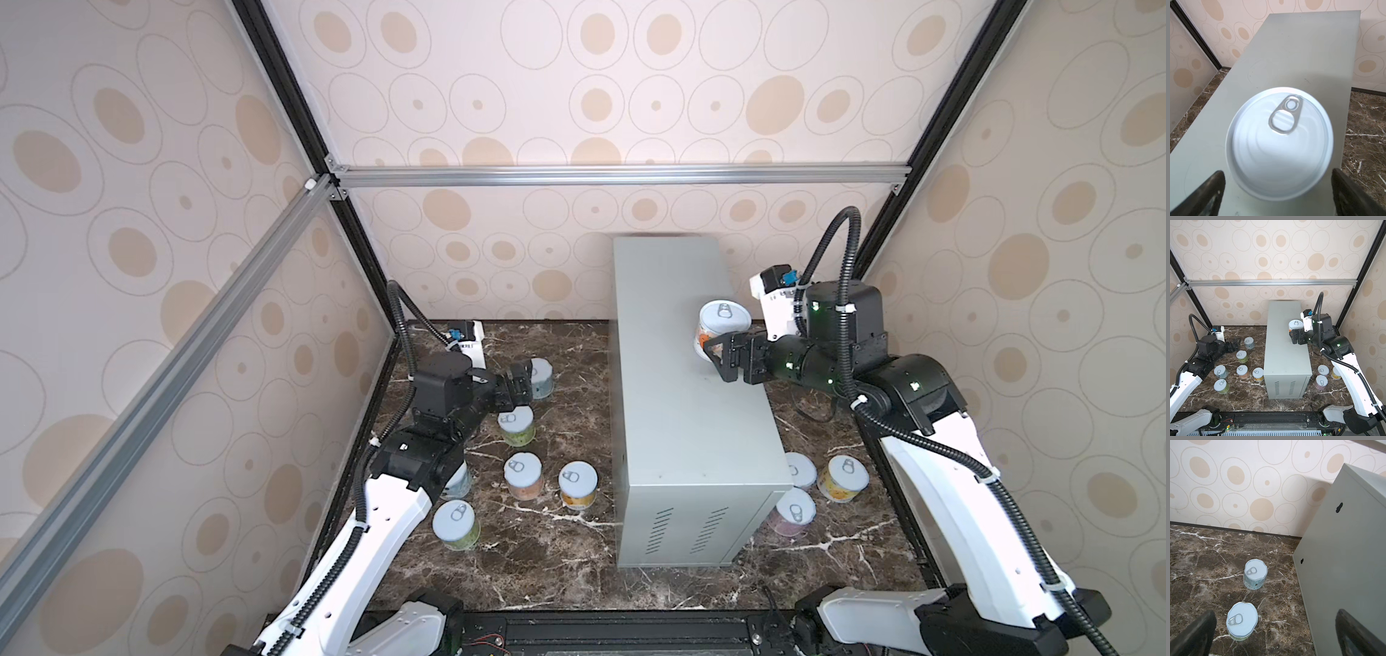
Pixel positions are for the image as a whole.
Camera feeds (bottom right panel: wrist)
The physical width of the pale blue can at <1255, 575> comes out to 7.0 cm.
From the look of it, the pale blue can at <1255, 575> is 37.4 cm from the camera.
